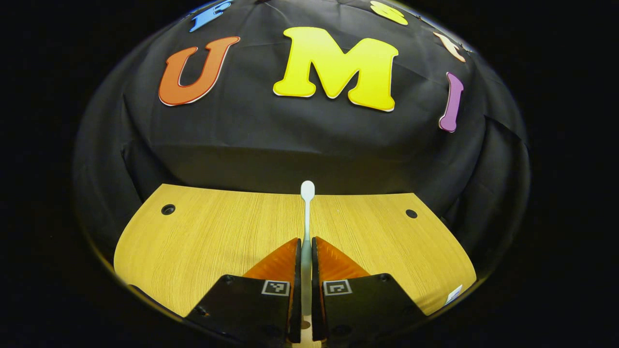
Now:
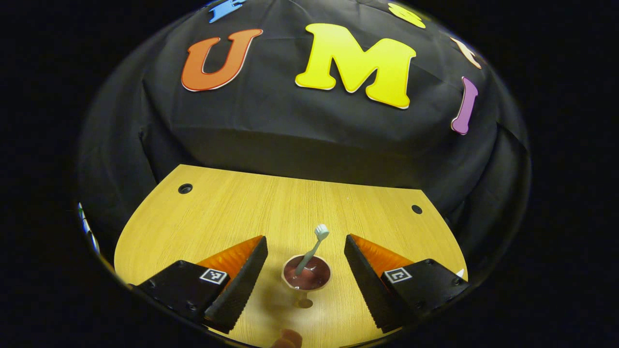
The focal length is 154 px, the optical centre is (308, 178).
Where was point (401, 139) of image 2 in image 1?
[388, 144]
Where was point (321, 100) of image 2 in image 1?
[302, 109]
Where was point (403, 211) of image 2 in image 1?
[397, 218]
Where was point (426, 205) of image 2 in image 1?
[421, 208]
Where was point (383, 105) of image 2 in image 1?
[367, 109]
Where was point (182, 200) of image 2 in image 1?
[166, 222]
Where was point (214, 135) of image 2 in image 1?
[193, 151]
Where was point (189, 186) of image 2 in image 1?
[172, 207]
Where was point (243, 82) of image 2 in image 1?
[219, 94]
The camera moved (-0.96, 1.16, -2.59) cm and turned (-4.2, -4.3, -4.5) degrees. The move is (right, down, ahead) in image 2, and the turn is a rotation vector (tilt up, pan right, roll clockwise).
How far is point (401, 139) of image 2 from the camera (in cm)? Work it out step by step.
Same point in image 1: (388, 144)
Lens distortion: too large to triangulate
Estimated depth ≈ 43.5 cm
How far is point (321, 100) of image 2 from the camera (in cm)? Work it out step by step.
Same point in image 1: (302, 109)
Lens distortion: too large to triangulate
Estimated depth ≈ 37.8 cm
